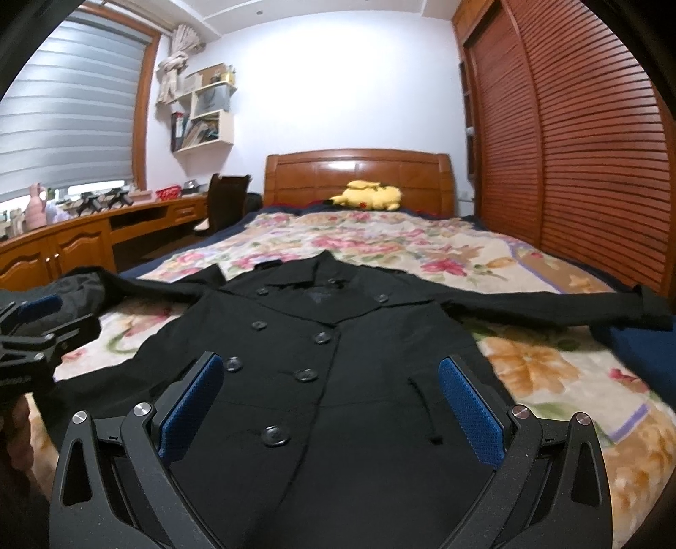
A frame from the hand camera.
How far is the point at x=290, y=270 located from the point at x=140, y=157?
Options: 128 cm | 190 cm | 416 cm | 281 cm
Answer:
190 cm
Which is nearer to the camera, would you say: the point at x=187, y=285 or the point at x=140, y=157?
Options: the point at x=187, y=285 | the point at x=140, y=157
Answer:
the point at x=187, y=285
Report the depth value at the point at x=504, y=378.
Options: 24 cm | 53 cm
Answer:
24 cm
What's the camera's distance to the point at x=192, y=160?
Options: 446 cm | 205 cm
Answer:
205 cm
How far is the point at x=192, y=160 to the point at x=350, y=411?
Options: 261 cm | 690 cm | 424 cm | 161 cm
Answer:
261 cm
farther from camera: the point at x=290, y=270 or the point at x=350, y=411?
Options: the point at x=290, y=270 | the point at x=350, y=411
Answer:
the point at x=290, y=270
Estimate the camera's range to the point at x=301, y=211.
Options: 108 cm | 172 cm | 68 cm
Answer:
172 cm
